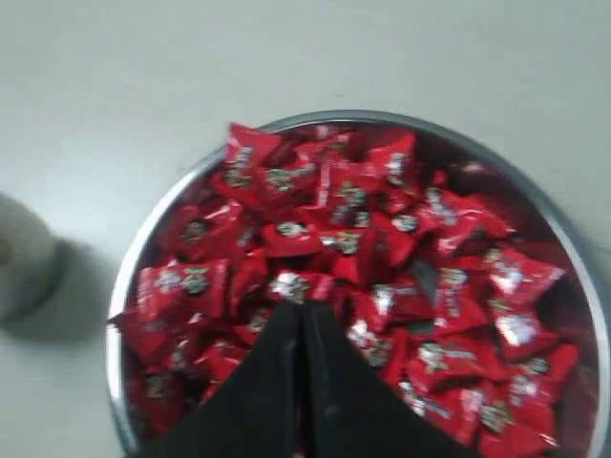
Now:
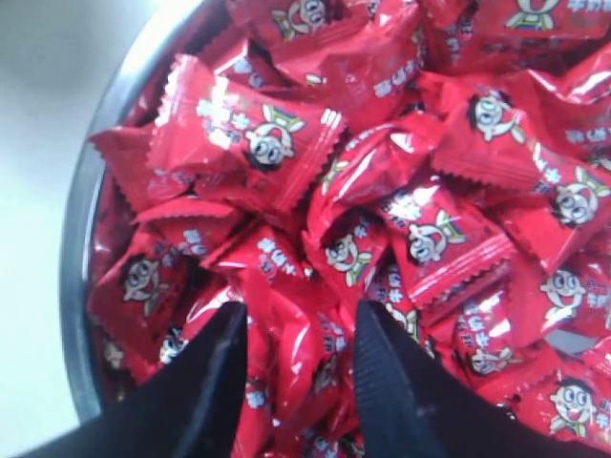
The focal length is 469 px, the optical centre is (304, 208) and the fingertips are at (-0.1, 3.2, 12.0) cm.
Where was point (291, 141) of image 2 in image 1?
[204, 277]
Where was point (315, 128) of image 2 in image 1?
[214, 268]
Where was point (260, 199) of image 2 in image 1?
[203, 316]
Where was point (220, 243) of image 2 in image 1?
[192, 355]
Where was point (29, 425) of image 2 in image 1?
out of view
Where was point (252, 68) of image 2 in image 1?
[180, 264]
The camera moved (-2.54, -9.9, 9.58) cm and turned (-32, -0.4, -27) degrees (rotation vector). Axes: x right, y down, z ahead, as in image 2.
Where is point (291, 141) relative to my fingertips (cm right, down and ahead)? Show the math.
Match in image 1: (204, 277)
Lens distortion: small
Corrected for the turn = (204, 277) rotated by (32, 0.4, 27) degrees = (241, -48)
Parallax in y = -48 - 141 = -189 px
Pixels from centre = -48 - 208 = -256 px
Depth = (focal length * move down - pixels from centre * move ahead) / parallax = (469 * (-9.9) - (-256) * 9.58) / (-189) = (-4643.1 - (-2452.48)) / (-189) = -2190.62 / (-189) = 11.6 cm
Right of the camera = (x - centre x) * depth / focal length = (291 - 304) * 11.6 / 469 = -0.3 cm
Down from the camera = (y - centre y) * depth / focal length = (141 - 208) * 11.6 / 469 = -1.7 cm
Offset = (right, down, depth) - fingertips = (-0.3, -1.7, 11.6) - (-0.1, 3.2, 12.0) = (-0.2, -4.9, -0.4) cm
Between the fingers? no
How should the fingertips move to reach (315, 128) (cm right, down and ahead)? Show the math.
Match in image 1: (214, 268)
Lens distortion: small
Corrected for the turn = (214, 268) rotated by (32, 0.4, 27) degrees = (255, -53)
Parallax in y = -53 - 128 = -181 px
Pixels from centre = -53 - 208 = -261 px
Depth = (focal length * move down - pixels from centre * move ahead) / parallax = (469 * (-9.9) - (-261) * 9.58) / (-181) = (-4643.1 - (-2500.38)) / (-181) = -2142.72 / (-181) = 11.8 cm
Right of the camera = (x - centre x) * depth / focal length = (315 - 304) * 11.8 / 469 = 0.3 cm
Down from the camera = (y - centre y) * depth / focal length = (128 - 208) * 11.8 / 469 = -2.0 cm
Offset = (right, down, depth) - fingertips = (0.3, -2.0, 11.8) - (-0.1, 3.2, 12.0) = (0.4, -5.2, -0.2) cm
Between the fingers? no
